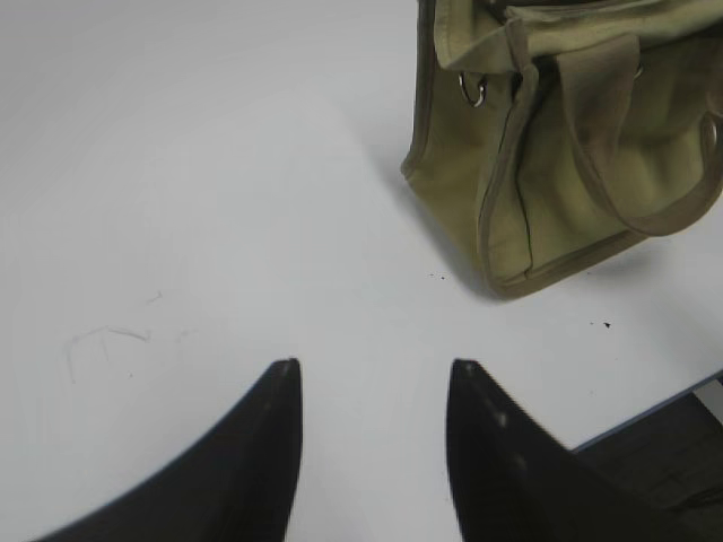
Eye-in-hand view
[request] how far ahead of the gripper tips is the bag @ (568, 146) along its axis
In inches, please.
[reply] around 8.6 in
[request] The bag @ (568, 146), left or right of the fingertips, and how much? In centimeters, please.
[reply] 11.3 cm to the right
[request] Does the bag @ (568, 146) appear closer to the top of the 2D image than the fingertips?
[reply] yes
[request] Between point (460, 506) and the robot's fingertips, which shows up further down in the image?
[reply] point (460, 506)
